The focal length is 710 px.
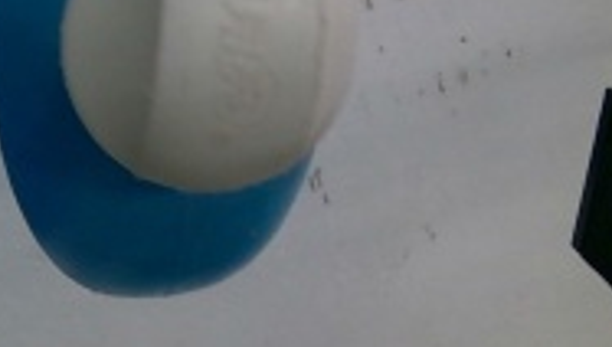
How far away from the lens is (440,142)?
0.312 metres

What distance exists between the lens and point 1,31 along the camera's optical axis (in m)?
0.089

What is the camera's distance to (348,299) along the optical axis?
317 mm

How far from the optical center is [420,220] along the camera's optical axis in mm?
319

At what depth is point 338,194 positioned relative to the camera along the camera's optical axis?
30.2cm

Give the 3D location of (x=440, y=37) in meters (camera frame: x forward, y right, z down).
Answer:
(0.299, 0.053, -0.056)

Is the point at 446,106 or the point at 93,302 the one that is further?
the point at 446,106

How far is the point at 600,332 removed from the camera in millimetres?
370

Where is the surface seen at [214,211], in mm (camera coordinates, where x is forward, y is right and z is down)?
(106, -14, 6)

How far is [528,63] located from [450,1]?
0.046 metres

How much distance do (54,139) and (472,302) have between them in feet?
0.902

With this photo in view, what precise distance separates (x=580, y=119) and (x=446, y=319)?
0.345ft

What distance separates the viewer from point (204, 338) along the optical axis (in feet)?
0.980

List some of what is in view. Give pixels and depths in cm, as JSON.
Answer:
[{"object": "white cap", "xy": [214, 40], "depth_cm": 6.6}]

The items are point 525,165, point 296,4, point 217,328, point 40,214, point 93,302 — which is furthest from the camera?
point 525,165

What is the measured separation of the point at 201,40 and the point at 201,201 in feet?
0.137

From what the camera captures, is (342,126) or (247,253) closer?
(247,253)

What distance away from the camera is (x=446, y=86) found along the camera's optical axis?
0.306 m
